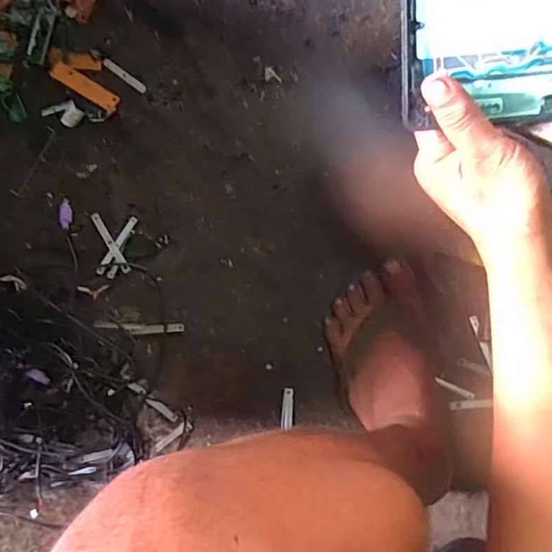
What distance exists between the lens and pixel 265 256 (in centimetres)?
58.9

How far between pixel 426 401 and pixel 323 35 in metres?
0.38

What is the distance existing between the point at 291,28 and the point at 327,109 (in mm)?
91

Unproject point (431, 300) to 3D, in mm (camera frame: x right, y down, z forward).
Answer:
(160, 26, 548)

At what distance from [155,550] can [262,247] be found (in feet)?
1.47

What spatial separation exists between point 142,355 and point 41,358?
0.361 ft

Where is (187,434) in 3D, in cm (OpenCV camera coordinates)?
(-10.2, 18.2, 60.9)

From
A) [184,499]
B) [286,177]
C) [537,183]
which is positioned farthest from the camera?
[286,177]

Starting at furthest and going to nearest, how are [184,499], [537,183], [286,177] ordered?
1. [286,177]
2. [537,183]
3. [184,499]

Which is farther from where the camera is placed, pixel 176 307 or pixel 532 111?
pixel 176 307

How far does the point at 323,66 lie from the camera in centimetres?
55.8

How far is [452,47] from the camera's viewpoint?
31.0 cm

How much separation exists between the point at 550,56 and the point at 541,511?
0.24 metres

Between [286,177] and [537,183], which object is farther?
[286,177]

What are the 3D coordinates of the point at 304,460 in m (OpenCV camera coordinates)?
(0.013, 0.087, 0.252)

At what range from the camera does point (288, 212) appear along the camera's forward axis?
1.912ft

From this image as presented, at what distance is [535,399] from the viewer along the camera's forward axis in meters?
0.28

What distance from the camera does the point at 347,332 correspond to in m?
0.56

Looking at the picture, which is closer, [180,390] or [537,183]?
[537,183]

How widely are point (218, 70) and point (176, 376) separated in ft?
1.12

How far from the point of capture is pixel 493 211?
0.31 metres

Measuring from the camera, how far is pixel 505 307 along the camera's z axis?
1.019 ft

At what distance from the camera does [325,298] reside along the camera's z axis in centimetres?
58.3
